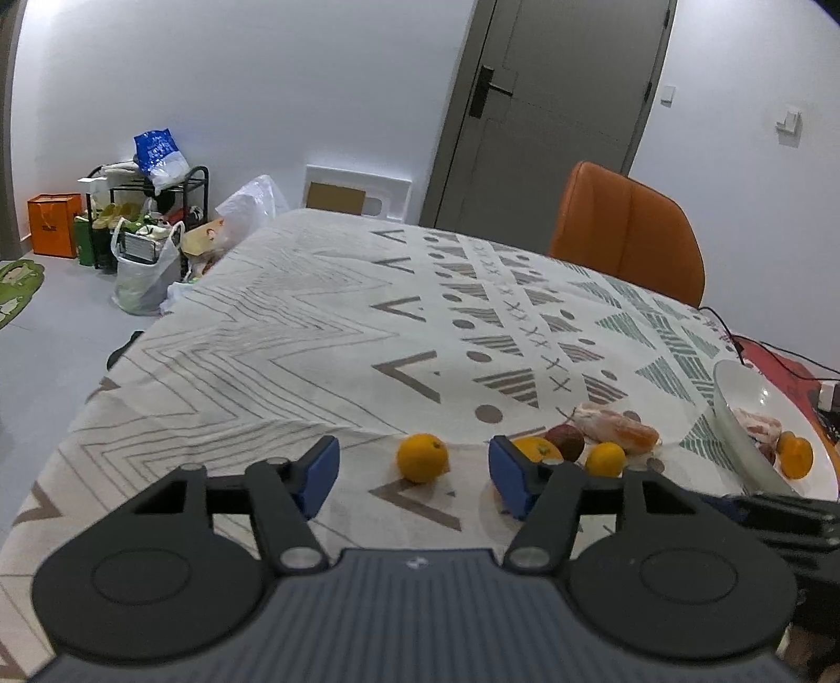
Operator: If you stood in front of the camera, facing it, which way, left or right, would you turn your head to look straight at the white plate at 739,387? Answer in JSON.
Robot: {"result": "left"}
Operator: Scanning the photo from its right edge to its left, does the centre come after or before the white plate at 739,387? Answer in JSON.
Robot: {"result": "after"}
